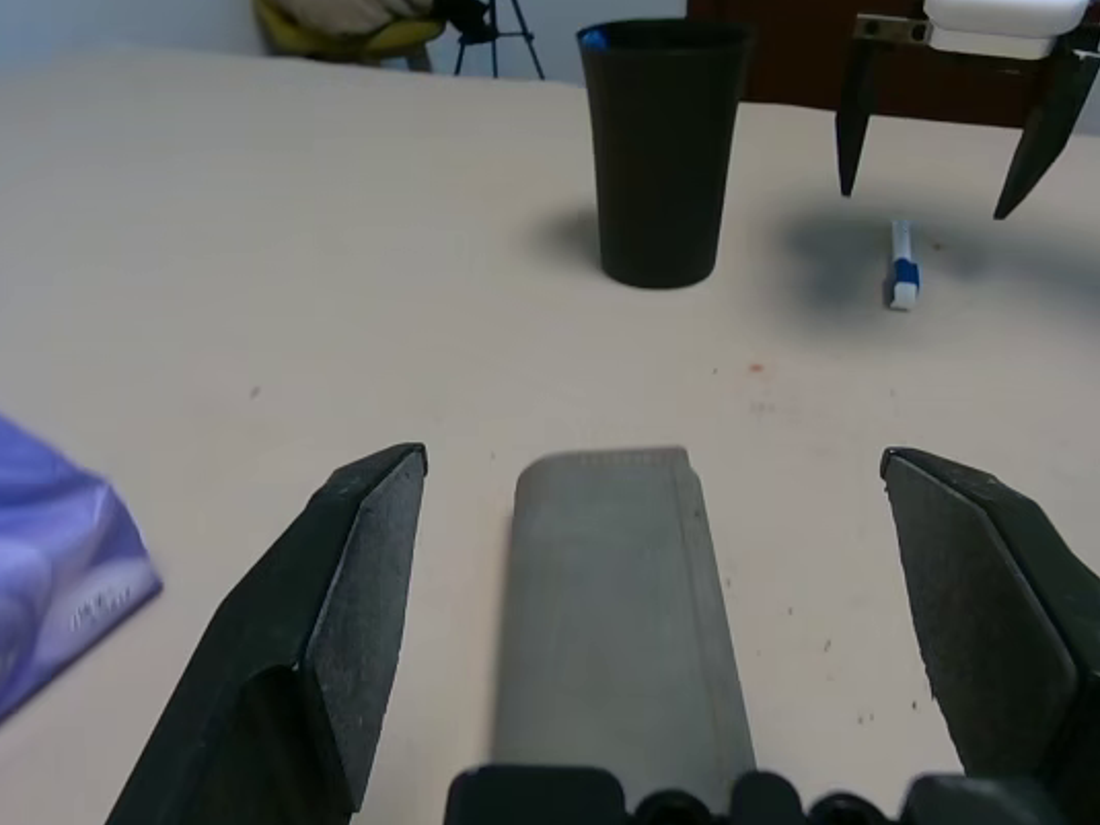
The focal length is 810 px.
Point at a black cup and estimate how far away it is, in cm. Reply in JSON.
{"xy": [667, 81], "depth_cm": 33.6}
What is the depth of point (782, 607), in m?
0.233
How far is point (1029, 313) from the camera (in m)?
0.371
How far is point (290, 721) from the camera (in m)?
0.078
